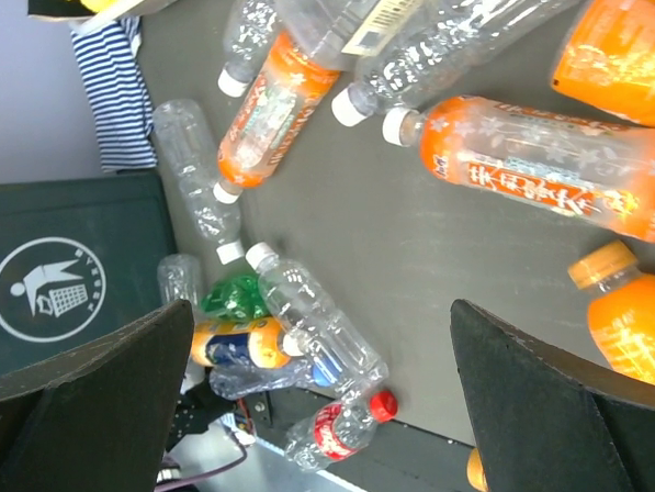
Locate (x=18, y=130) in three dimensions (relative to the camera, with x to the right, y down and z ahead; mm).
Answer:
(-514, -192, 713)

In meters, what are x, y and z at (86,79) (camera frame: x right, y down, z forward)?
(-0.409, -0.282, 0.727)

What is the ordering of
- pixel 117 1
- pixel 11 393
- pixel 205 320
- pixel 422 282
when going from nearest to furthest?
1. pixel 11 393
2. pixel 422 282
3. pixel 117 1
4. pixel 205 320

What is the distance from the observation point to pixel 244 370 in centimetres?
55.6

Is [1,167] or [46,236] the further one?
[1,167]

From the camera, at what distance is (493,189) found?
30.5cm

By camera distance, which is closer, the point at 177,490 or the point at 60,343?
the point at 60,343

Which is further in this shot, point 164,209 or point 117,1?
point 164,209

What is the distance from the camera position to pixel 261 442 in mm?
668

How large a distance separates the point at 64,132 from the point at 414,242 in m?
0.682

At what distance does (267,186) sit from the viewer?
1.717ft

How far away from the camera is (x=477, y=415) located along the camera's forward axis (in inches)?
4.80

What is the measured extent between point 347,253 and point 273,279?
0.090m

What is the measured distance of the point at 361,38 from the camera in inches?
13.19

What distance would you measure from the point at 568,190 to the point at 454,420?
270 mm

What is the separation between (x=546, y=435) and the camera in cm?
8.3

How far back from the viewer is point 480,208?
1.189 feet

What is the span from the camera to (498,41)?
287mm

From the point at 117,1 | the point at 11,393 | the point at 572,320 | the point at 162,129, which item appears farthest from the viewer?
the point at 162,129

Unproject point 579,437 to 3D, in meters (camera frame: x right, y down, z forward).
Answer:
(0.044, 0.033, 0.073)

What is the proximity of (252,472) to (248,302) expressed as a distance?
14.35 inches

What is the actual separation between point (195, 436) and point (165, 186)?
1.579 feet
